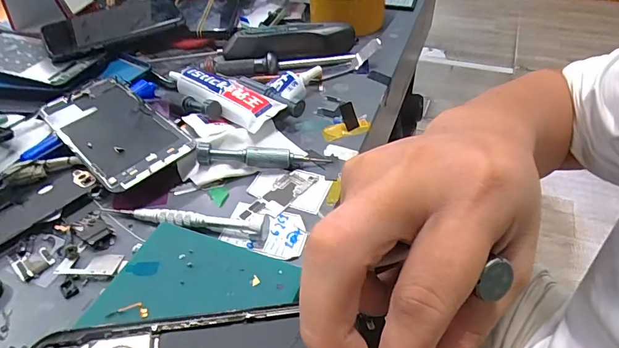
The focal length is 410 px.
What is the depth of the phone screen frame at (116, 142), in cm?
35.2
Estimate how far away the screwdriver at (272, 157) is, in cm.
33.3
